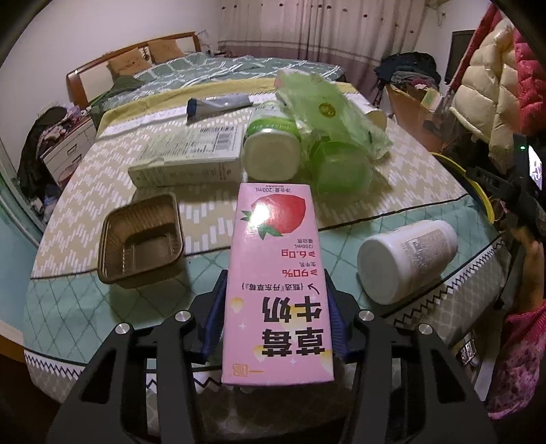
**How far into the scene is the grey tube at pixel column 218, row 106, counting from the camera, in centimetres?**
31.1 cm

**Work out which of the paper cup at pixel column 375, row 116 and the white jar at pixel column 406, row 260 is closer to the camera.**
the white jar

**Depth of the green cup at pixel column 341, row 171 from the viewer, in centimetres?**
17.2 cm

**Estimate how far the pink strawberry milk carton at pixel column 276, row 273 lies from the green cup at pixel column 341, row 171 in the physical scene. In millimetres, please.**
117 mm

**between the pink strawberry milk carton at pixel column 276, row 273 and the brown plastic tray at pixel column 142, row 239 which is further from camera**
the brown plastic tray

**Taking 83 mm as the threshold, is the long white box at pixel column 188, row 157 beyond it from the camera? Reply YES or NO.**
YES

